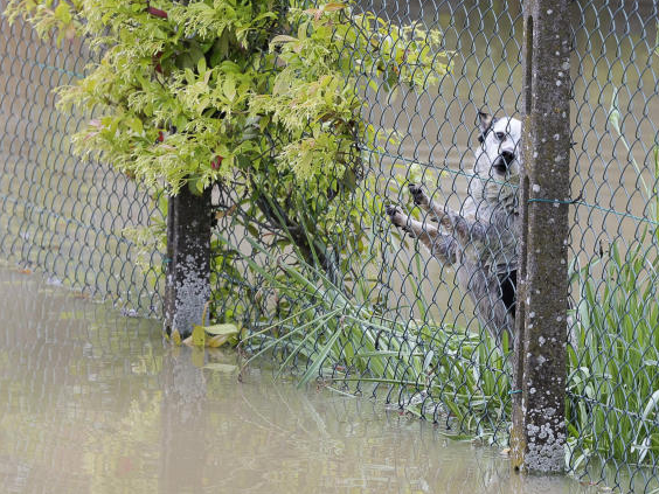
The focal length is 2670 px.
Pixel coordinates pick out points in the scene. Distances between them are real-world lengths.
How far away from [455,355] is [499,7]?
19300 millimetres

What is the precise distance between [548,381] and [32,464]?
4.95 ft

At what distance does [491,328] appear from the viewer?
9191 millimetres

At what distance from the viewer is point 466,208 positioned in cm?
964

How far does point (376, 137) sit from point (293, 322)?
85 cm

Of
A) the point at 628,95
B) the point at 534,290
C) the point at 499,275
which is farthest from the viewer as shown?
the point at 628,95

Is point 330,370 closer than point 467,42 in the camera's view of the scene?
Yes

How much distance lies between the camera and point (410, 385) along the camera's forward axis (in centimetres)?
906

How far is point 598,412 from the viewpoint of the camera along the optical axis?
25.6 ft

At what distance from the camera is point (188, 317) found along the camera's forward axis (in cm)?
1028

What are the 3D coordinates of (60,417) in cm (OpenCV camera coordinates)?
(-87, 55, 859)

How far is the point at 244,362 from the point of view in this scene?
984cm

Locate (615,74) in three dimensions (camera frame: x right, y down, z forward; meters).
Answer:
(2.48, -1.50, 23.27)

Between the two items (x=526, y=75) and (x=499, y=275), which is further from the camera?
(x=499, y=275)

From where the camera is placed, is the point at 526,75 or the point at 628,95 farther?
the point at 628,95

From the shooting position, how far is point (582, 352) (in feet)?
26.5

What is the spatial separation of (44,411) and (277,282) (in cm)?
146

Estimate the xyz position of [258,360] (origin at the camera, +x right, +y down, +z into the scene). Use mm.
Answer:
(-265, 425, 10019)

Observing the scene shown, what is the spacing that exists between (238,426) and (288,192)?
143cm

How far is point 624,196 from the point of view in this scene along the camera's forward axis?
15.3 meters

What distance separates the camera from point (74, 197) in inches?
622

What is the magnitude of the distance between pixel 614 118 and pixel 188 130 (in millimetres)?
1885

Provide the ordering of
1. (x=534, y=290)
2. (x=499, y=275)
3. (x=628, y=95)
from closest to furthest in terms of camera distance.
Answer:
(x=534, y=290)
(x=499, y=275)
(x=628, y=95)
